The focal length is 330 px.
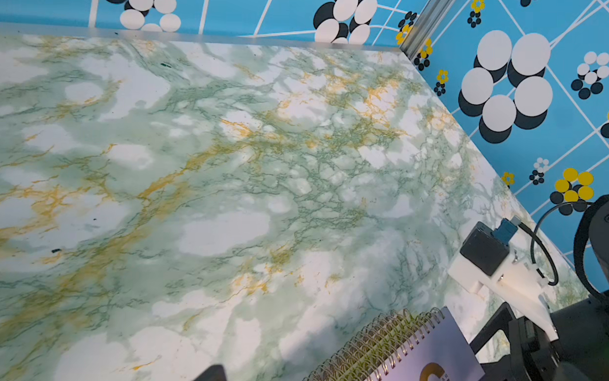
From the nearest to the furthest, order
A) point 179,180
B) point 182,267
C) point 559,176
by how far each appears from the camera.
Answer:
point 182,267 < point 179,180 < point 559,176

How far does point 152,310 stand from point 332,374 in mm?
149

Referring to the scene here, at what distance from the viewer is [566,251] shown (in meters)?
0.63

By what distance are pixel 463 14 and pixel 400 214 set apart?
1.764ft

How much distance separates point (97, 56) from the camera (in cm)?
40.5

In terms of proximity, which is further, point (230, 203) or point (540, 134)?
point (540, 134)

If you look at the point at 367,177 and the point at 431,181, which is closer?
the point at 367,177

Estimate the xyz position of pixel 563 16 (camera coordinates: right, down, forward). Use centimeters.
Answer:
(50.2, -32.0, 54.9)

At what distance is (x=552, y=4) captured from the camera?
561 mm

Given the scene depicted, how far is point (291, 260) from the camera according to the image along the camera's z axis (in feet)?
1.16

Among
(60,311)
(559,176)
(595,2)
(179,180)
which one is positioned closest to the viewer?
(60,311)

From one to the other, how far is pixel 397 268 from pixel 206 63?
345 millimetres

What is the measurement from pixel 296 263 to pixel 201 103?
0.21 meters

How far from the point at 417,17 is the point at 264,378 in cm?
78.6

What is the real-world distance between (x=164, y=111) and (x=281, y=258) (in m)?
0.19

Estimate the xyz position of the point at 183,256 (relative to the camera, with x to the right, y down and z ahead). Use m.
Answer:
(-0.099, 0.054, 0.320)

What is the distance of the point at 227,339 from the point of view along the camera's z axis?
0.29m

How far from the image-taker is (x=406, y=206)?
471 mm

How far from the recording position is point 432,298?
39.4 centimetres

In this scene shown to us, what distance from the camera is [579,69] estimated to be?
546mm

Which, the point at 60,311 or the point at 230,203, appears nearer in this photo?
the point at 60,311

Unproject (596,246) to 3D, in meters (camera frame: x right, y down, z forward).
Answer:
(0.177, 0.032, 0.166)

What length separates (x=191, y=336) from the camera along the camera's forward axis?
28.7 cm
